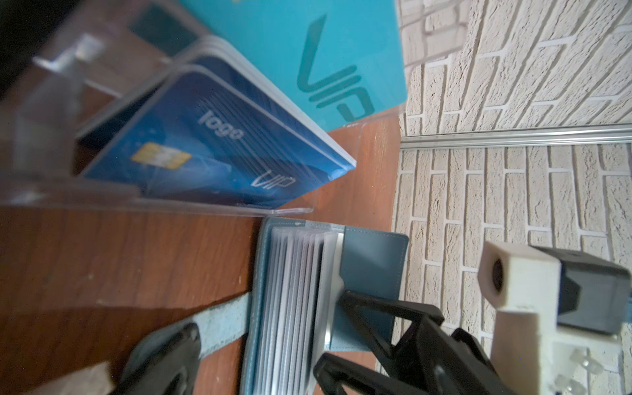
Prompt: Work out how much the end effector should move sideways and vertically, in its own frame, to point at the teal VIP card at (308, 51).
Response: Move the gripper 0.1 cm to the right and 9.6 cm up.

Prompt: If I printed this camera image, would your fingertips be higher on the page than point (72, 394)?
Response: Yes.

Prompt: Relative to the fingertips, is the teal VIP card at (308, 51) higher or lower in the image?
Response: The teal VIP card at (308, 51) is higher in the image.

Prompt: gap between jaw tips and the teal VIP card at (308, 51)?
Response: Something like 9.7 cm.

